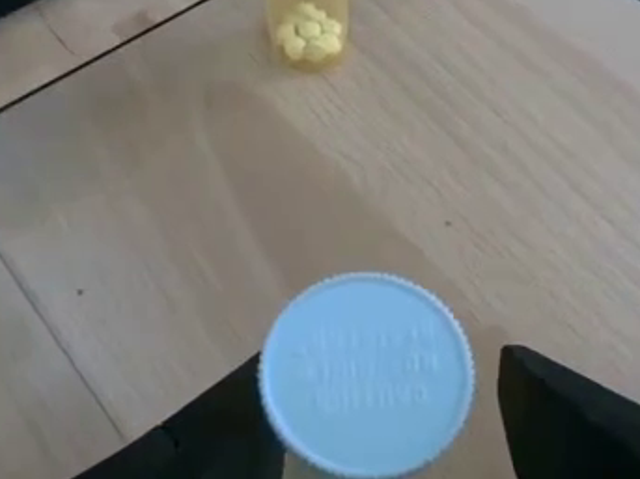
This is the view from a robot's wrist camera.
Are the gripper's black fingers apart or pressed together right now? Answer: Apart, so open
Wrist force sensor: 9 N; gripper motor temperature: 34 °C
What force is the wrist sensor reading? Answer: The wrist force sensor reads 9 N.
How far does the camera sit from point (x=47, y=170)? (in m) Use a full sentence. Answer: The distance from the camera to point (x=47, y=170) is 0.162 m.
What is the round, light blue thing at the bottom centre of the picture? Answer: A ridged plastic cap
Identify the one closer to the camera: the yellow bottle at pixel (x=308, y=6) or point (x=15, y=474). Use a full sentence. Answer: From the camera's viewpoint, the closer of the yellow bottle at pixel (x=308, y=6) and point (x=15, y=474) is the yellow bottle at pixel (x=308, y=6).
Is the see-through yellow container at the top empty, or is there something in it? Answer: It has something in it
